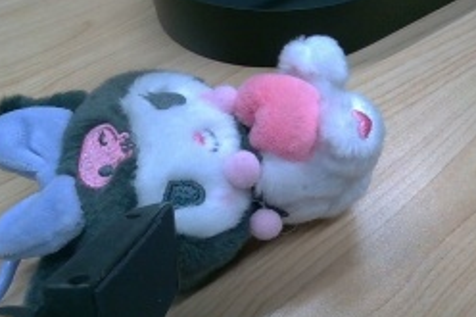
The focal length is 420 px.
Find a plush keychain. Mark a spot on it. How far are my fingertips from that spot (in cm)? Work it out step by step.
Where the fingertips would meet: at (327, 231), depth ≈ 11.4 cm
Plush keychain: at (256, 152), depth ≈ 12.2 cm
Ahead = object depth − fingertip depth = 12.2 − 11.4 = 0.8 cm
Right of the fingertips ≈ -2.0 cm
Down from the fingertips ≈ -2.2 cm
Total distance = √(ahead² + right² + down²) = √(0.8² + (-2.0)² + (-2.2)²) = 3.1 cm
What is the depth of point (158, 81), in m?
0.12
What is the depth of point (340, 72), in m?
0.13
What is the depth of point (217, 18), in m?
0.20
